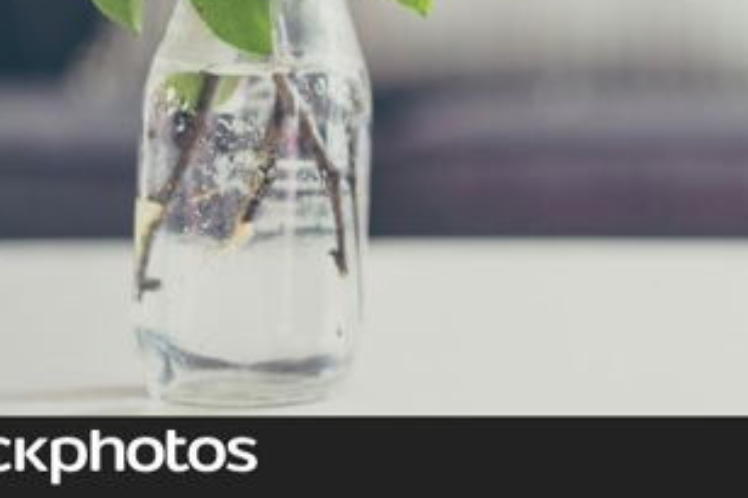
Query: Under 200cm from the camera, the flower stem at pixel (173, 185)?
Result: Yes.
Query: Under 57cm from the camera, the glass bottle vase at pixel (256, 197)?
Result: No.
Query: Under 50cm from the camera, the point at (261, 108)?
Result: No.
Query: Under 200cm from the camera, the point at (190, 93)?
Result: Yes.
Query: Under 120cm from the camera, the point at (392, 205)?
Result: No.
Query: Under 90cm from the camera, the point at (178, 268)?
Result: No.
